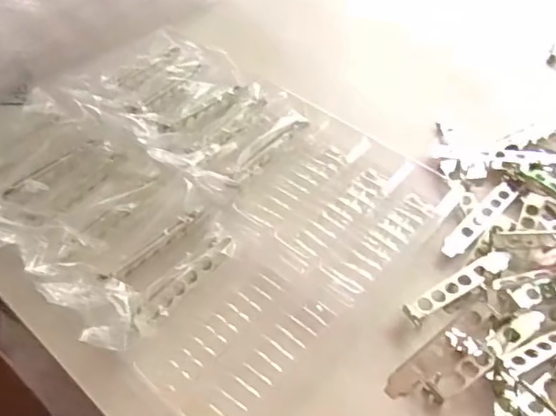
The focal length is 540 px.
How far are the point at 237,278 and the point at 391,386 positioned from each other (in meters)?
0.16

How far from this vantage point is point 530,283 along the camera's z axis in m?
0.48

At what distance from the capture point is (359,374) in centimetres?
43.3

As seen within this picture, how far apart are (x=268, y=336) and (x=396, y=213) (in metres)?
0.18

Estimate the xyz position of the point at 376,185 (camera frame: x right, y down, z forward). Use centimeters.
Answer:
(10.0, -2.2, 55.4)

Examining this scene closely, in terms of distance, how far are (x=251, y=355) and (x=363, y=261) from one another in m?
0.14

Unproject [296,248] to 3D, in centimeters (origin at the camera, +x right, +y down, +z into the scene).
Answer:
(1.7, 3.8, 49.9)

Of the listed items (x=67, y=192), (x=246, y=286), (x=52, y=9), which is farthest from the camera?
(x=52, y=9)

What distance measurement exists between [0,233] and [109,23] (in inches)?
13.19

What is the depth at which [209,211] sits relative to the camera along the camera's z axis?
504mm

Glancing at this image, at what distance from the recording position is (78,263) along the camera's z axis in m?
0.44

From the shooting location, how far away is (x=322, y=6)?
79.9 centimetres

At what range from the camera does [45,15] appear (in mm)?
605

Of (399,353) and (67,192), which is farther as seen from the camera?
(67,192)

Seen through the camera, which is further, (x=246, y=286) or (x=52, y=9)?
(x=52, y=9)

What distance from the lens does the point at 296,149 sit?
581mm

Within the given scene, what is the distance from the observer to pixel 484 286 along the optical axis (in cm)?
47.6

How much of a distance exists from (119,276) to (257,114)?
24.4 cm

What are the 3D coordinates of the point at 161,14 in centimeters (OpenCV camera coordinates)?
(-15.7, -26.1, 72.3)

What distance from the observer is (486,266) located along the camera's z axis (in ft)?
1.62

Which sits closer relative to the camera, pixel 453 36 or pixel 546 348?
pixel 546 348

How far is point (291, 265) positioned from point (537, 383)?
21.7 cm

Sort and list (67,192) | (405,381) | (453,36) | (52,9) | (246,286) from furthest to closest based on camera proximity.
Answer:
1. (453,36)
2. (52,9)
3. (67,192)
4. (246,286)
5. (405,381)
